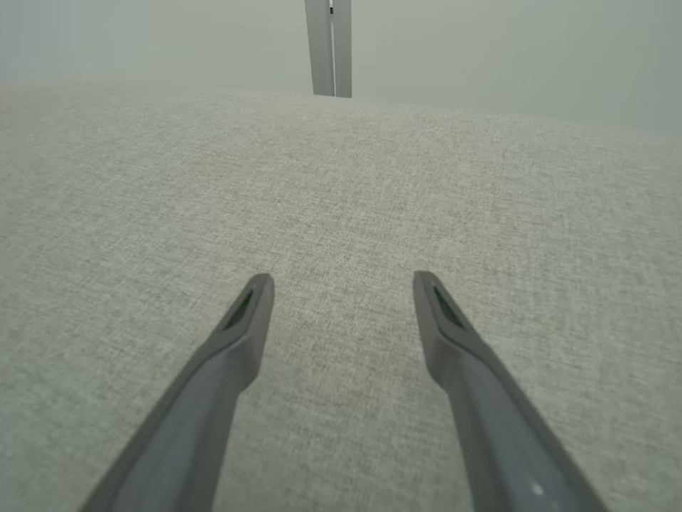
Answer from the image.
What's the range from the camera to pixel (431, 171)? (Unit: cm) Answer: 18.7 centimeters.
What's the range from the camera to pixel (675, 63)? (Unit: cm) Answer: 46.0 centimeters.
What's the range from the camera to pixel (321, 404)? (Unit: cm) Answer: 10.0 centimeters.
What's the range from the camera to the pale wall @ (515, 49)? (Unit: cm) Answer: 50.7 centimeters.
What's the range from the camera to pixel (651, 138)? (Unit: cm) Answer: 21.9 centimeters.
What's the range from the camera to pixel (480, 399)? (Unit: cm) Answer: 7.0 centimeters.
